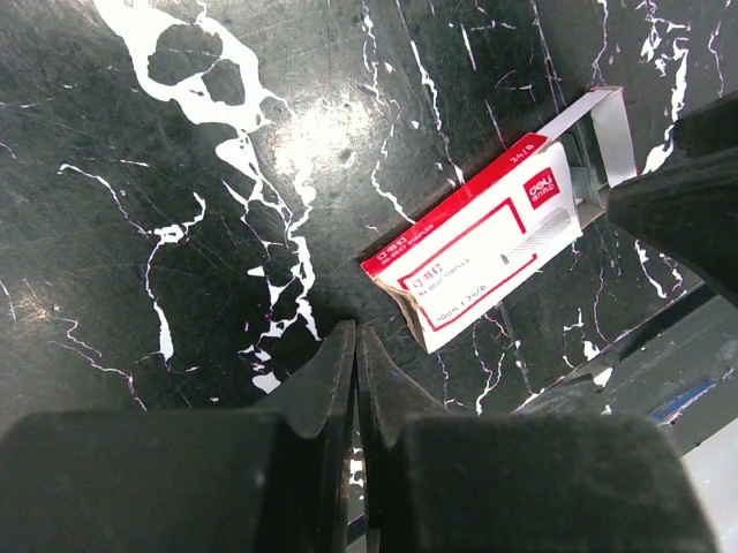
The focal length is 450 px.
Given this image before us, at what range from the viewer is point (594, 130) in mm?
140

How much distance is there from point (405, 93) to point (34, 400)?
13.3 cm

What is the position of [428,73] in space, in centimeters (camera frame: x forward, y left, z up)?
(12.3, -1.9, 5.7)

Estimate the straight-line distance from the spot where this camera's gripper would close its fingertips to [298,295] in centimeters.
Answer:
2.4

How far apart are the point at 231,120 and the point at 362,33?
4.0cm

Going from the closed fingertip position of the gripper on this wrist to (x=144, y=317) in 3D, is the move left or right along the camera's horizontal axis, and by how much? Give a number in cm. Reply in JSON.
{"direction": "left", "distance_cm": 5.8}

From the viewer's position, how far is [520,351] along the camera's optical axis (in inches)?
7.34

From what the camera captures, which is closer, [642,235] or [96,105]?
[96,105]

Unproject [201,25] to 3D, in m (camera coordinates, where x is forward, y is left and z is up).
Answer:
(0.100, 0.036, 0.057)

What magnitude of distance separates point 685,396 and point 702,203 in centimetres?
20.2

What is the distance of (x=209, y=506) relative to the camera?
3.0 centimetres

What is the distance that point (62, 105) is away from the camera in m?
0.098

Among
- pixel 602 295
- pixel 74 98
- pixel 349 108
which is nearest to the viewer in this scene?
pixel 74 98

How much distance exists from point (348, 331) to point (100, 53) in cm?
9.1

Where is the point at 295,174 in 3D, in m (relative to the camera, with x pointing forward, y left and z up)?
(0.123, 0.018, 0.029)

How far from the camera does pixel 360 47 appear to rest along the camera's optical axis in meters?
0.114

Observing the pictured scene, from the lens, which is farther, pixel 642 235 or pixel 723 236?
pixel 642 235

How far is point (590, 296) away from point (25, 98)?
0.644 ft

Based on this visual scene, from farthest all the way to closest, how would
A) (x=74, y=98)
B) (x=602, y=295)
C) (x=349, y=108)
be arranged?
(x=602, y=295), (x=349, y=108), (x=74, y=98)

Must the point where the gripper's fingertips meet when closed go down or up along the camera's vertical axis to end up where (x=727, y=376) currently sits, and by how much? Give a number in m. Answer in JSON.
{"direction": "down", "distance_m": 0.038}

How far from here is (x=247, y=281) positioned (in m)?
0.131

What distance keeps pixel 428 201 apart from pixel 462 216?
1.3 cm

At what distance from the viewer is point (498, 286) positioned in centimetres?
14.7

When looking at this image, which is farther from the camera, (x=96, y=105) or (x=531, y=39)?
(x=531, y=39)

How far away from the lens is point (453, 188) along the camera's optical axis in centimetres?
14.1

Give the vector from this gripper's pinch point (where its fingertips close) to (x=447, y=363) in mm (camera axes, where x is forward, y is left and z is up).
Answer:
(25, -36, -14)

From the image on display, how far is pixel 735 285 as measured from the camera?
0.112 metres
